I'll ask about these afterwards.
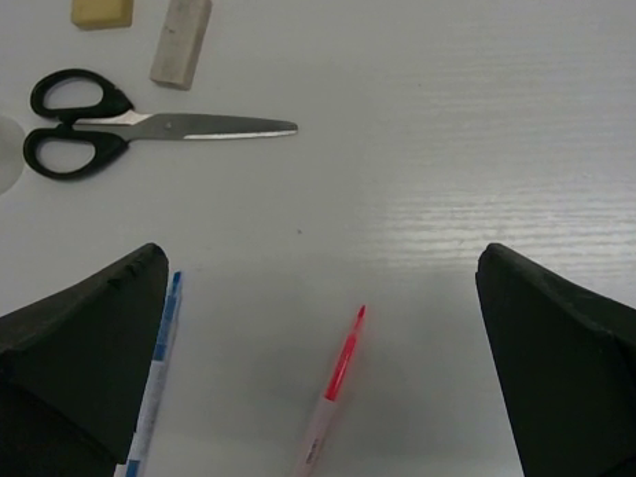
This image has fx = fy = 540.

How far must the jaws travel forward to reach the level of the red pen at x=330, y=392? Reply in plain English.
1.0 centimeters from the fingertips.

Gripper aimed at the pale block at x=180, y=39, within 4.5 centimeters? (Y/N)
N

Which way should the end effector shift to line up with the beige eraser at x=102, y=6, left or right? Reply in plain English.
Going by the photo, left.

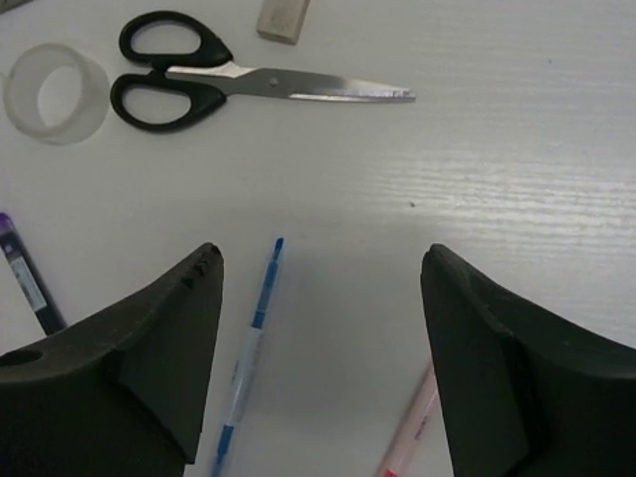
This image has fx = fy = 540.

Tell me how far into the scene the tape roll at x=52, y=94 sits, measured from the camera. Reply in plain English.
29.6 centimeters or so.

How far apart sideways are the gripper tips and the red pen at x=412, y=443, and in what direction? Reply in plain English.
4.1 centimeters to the right, more or less.

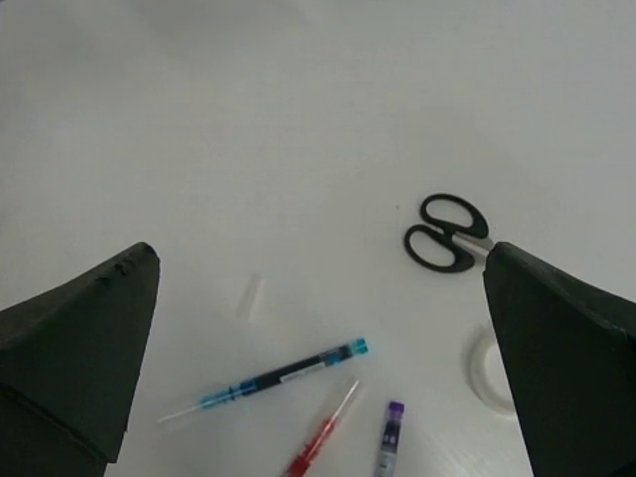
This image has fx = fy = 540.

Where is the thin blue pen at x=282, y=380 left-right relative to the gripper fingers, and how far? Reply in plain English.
About 2.7 centimeters to the left.

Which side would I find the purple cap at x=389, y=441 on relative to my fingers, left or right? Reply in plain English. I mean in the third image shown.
Right, that's it.

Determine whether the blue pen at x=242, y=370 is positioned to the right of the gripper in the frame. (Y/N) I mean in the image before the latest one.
N

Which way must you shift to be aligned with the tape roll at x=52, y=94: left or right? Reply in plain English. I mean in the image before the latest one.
Left!

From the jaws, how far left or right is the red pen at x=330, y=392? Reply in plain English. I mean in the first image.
For the red pen at x=330, y=392: 0.3 centimeters to the right.

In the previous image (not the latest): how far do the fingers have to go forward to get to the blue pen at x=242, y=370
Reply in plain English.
Something like 2.2 centimeters.

